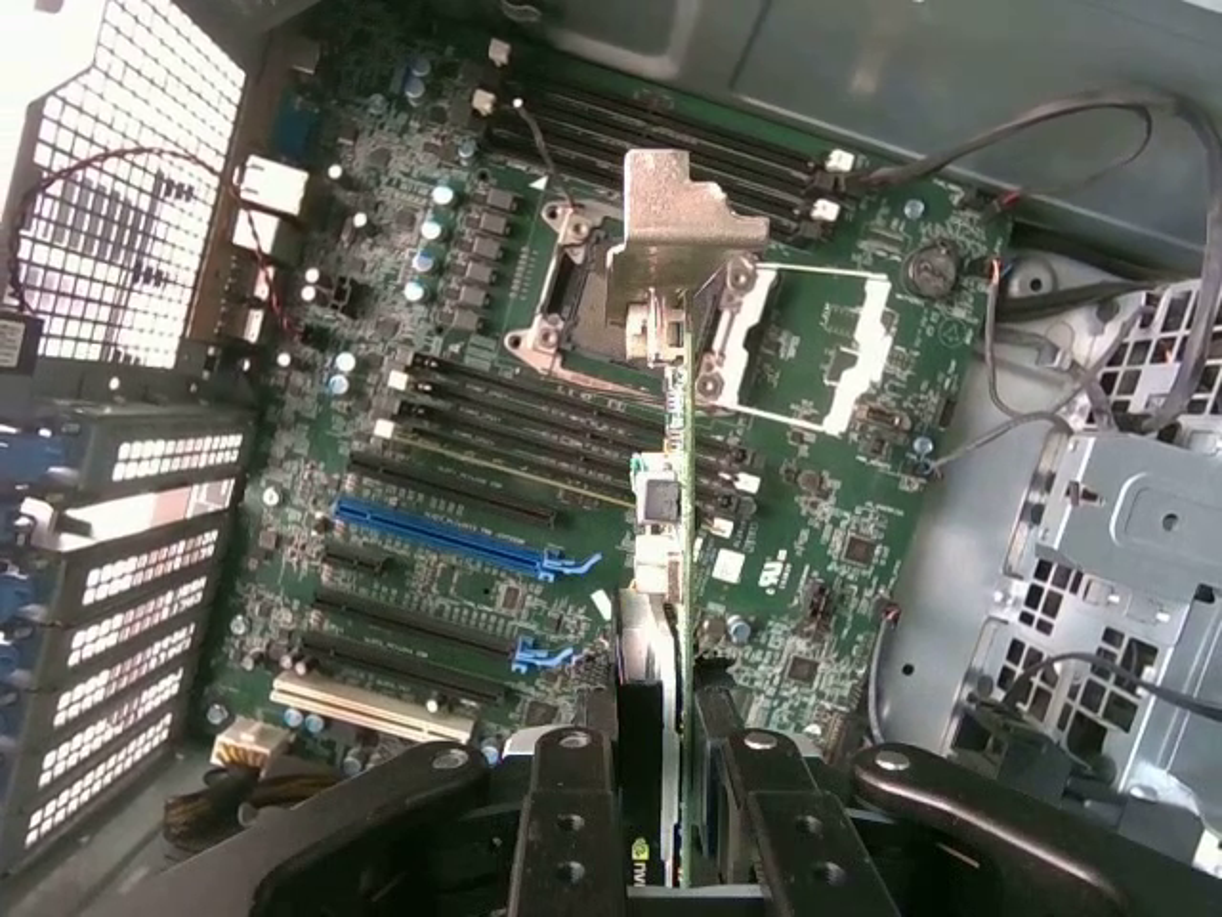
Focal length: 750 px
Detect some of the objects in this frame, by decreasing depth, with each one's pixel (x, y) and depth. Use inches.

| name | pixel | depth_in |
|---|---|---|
| black cable | [1032, 306] | 13.2 |
| black cable | [1024, 235] | 13.2 |
| green motherboard | [436, 511] | 12.7 |
| black cable | [890, 619] | 12.3 |
| black cable | [1180, 700] | 9.9 |
| black cable | [1190, 371] | 9.7 |

